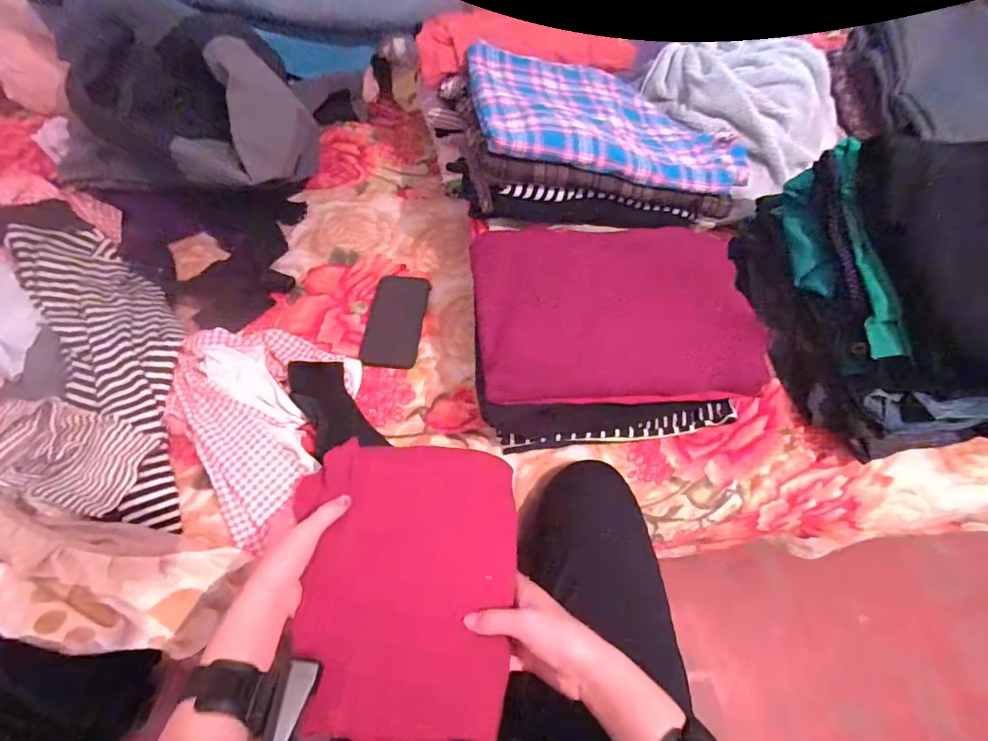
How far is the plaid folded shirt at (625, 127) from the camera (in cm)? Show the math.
Edge pixels: (470, 95), (749, 161)
Real size ≈ 39.6 cm
Apparent size = √((749 - 470)² + (161 - 95)²) = 287 px
Focal length ≈ 480 px
Distance from the camera = focal length × real size / apparent size = 480 × 39.6 / 287 = 66.2 cm
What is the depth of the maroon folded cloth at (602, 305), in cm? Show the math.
Edge pixels: (476, 335), (765, 329)
Real size ≈ 35.5 cm
Apparent size = √((765 - 476)² + (335 - 329)²) = 289 px
Distance from the camera = focal length × real size / apparent size = 480 × 35.5 / 289 = 59.0 cm
